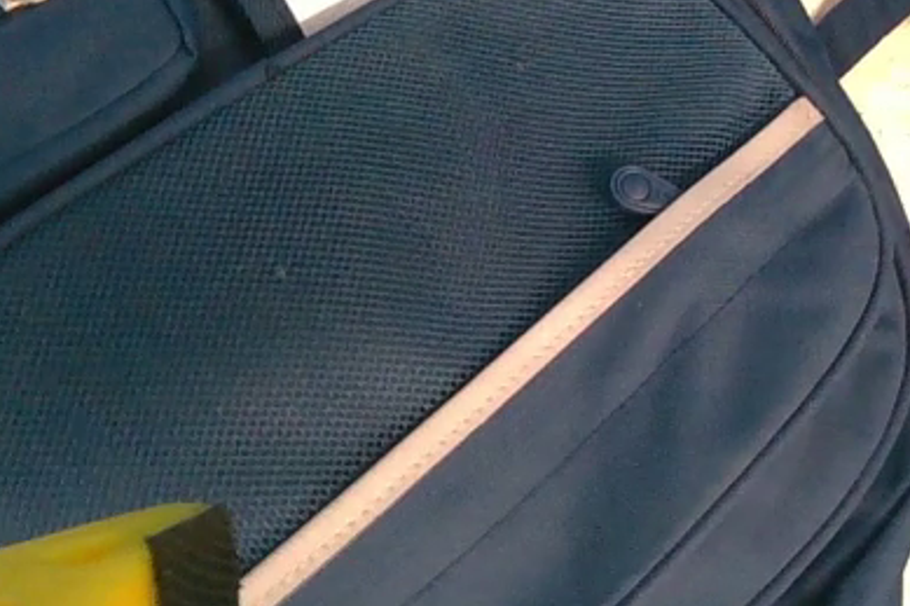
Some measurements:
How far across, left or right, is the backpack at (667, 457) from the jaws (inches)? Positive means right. +0.8
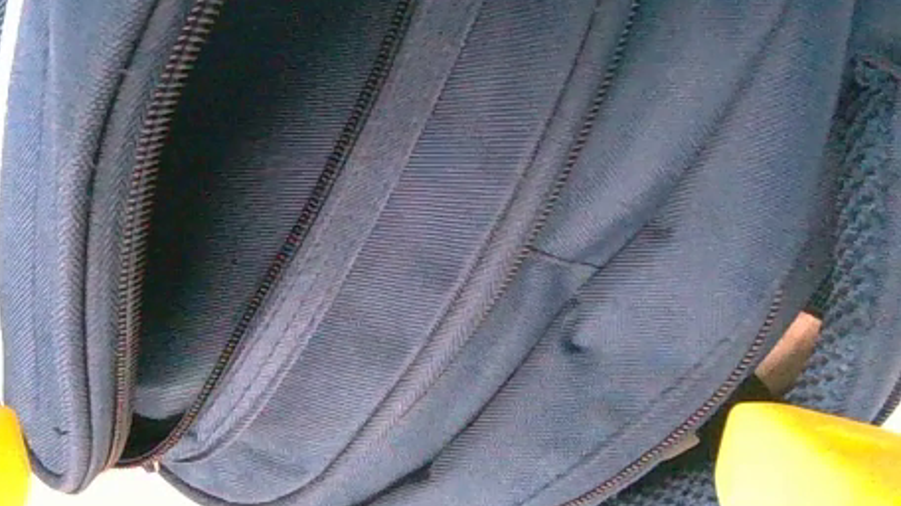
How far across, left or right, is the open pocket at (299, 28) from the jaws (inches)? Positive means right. -0.5
